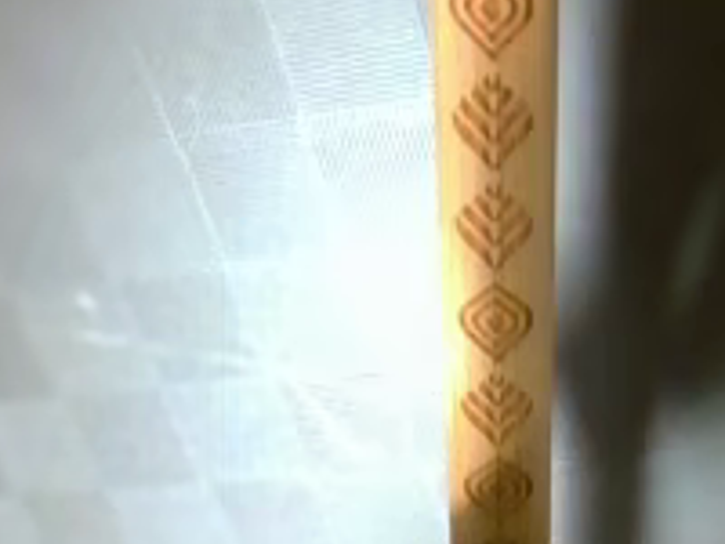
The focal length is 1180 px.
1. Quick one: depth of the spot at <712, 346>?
roughly 10.2 cm
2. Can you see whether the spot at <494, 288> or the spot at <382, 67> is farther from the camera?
the spot at <382, 67>
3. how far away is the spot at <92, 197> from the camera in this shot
roughly 11.6 cm
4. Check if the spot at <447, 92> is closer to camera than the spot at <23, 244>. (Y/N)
Y
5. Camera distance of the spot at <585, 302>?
roughly 10.4 cm
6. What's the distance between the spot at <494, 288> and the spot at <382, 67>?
roughly 2.8 cm
